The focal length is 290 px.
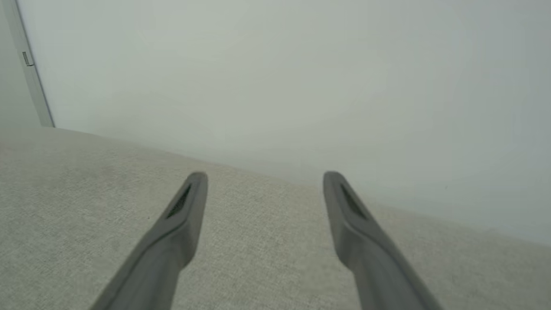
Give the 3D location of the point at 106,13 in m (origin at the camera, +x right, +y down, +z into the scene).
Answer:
(-0.369, -0.310, 0.613)

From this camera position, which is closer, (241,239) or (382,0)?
(241,239)

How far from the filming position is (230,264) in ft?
0.710

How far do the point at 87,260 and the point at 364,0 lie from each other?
44.0 centimetres

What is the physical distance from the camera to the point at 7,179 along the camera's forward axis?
1.058 feet

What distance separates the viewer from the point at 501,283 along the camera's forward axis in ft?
0.716

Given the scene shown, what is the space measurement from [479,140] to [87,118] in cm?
88.7

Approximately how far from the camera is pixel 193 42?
1.781 ft

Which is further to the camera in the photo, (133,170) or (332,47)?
(332,47)

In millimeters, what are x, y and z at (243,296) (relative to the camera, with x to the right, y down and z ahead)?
(-22, 95, 190)

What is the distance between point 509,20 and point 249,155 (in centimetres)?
43.0

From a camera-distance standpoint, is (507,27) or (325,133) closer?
(507,27)

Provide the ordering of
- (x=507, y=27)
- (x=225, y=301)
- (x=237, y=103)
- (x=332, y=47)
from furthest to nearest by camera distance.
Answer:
(x=237, y=103), (x=332, y=47), (x=507, y=27), (x=225, y=301)

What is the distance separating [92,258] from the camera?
21.2 centimetres

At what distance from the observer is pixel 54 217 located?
25.8 cm

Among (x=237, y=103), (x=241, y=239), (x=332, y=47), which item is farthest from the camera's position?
(x=237, y=103)

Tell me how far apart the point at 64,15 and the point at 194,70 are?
1.364 ft

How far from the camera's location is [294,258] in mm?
227

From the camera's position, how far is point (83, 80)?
724mm

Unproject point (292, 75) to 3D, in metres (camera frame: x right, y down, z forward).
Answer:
(0.027, -0.131, 0.483)

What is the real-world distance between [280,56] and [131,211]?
0.334 m

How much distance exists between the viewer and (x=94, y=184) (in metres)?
0.320

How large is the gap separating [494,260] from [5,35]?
3.403 ft
